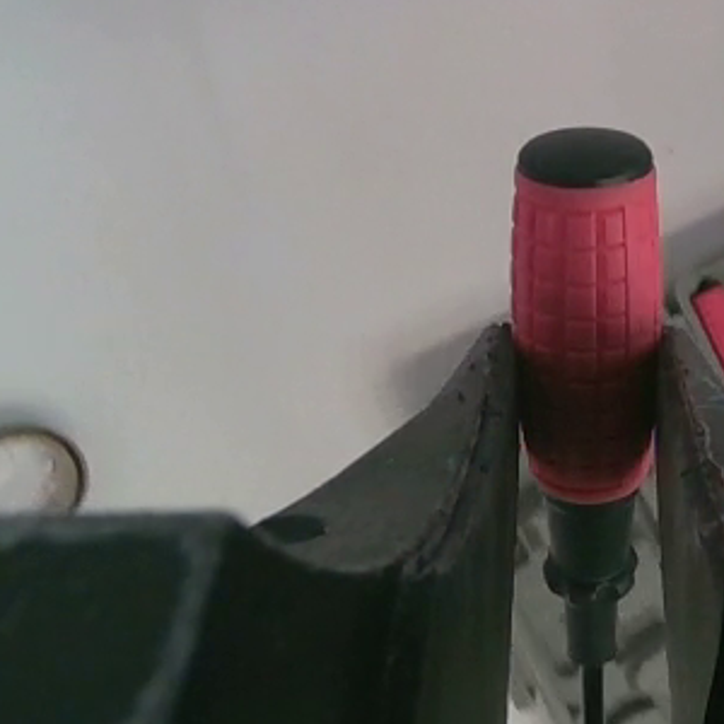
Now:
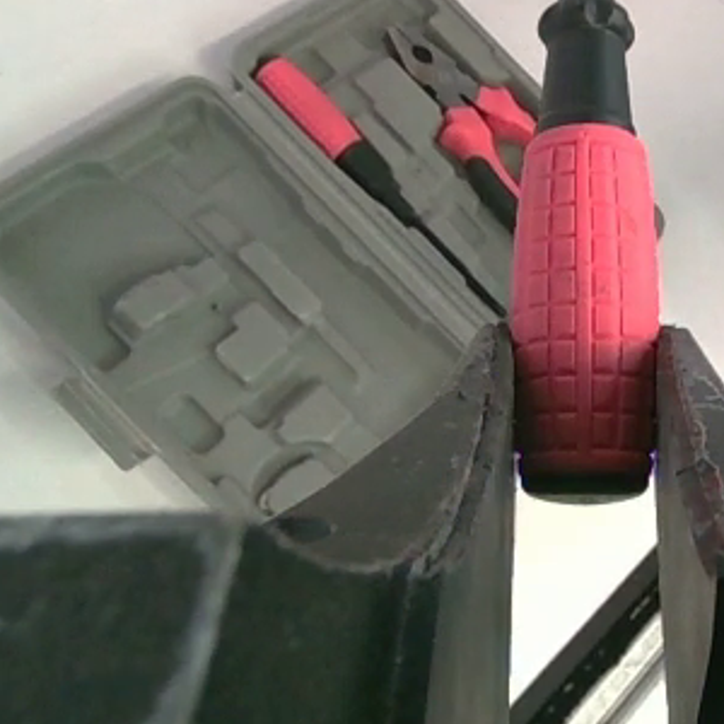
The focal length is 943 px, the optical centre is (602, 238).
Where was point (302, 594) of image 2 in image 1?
on the gripper
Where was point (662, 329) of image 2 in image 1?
moved
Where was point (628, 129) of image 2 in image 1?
moved
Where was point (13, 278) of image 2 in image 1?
hidden
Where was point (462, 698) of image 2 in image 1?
on the gripper
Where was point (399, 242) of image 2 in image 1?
out of view
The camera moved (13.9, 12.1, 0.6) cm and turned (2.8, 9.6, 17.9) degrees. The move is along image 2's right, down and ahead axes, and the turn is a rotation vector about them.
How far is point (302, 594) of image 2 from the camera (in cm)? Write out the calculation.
Match in image 1: it moves with the camera, so can't triangulate
Depth ≈ 4.3 cm
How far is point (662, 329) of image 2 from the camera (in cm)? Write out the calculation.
Match in image 1: it moved, so can't triangulate
Depth ≈ 14.5 cm
